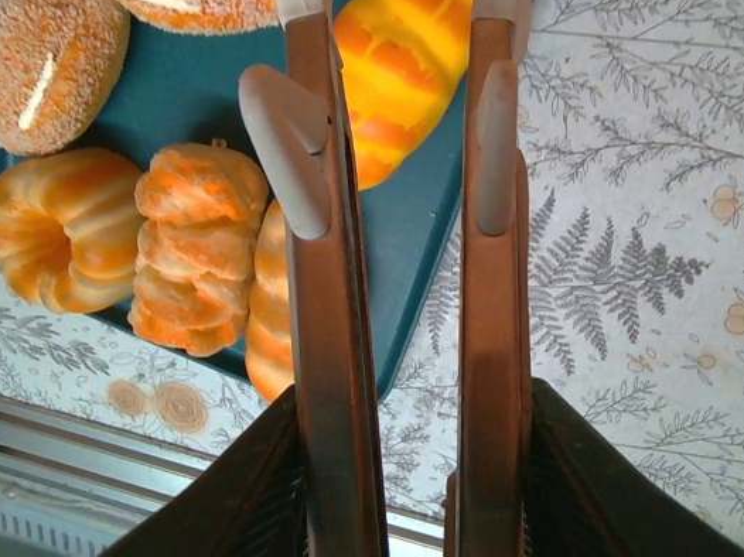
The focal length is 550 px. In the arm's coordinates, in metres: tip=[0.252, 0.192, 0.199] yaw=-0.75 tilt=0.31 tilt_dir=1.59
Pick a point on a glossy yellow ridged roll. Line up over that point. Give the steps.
Glossy yellow ridged roll: pixel (396, 62)
Where the gripper would land: (416, 407)
Gap right in the image ≈ -0.037 m
Gap up in the image ≈ 0.064 m
Image right, in the arm's axes = (cos(yaw), sin(yaw)) = (cos(-0.75), sin(-0.75)) = (0.732, -0.682)
Image up, in the arm's axes = (-sin(yaw), cos(yaw)) = (0.682, 0.732)
Move = gap right · image right + gap up · image up = -0.037 · (0.732, -0.682) + 0.064 · (0.682, 0.732) = (0.017, 0.072) m
New position = tip + move = (0.252, 0.192) + (0.017, 0.072) = (0.269, 0.264) m
Length of the move = √(0.017² + 0.072²) = 0.074 m
Lined up before the move (within 0.02 m)? 0.074 ≥ 0.02, so no
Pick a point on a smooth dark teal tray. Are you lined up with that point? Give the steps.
Smooth dark teal tray: pixel (205, 91)
Where the gripper would land: (416, 407)
Gap right in the image ≈ -0.149 m
Gap up in the image ≈ 0.054 m
Image right, in the arm's axes = (cos(yaw), sin(yaw)) = (cos(-0.75), sin(-0.75)) = (0.732, -0.682)
Image up, in the arm's axes = (-sin(yaw), cos(yaw)) = (0.682, 0.732)
Move = gap right · image right + gap up · image up = -0.149 · (0.732, -0.682) + 0.054 · (0.682, 0.732) = (-0.072, 0.141) m
New position = tip + move = (0.252, 0.192) + (-0.072, 0.141) = (0.180, 0.333) m
Length of the move = √((-0.072)² + 0.141²) = 0.158 m
Lined up (within 0.02 m)? 0.158 ≥ 0.02, so no
